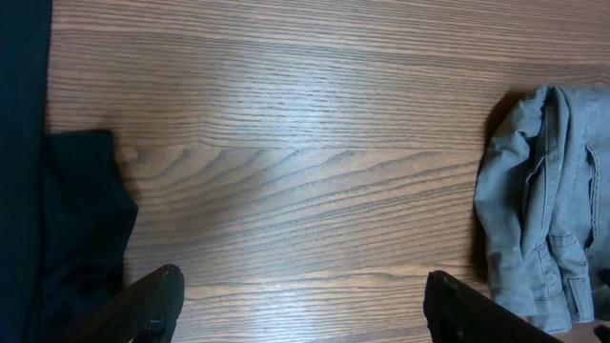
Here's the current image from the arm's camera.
What's the sideways correction so the jaws line up with the grey cloth at (543, 182)? Roughly is fine.
0.23 m to the right
After a 0.09 m push forward along its pointing axis, is the end effector still shy of the grey cloth at (543, 182)? Yes or no?
Yes
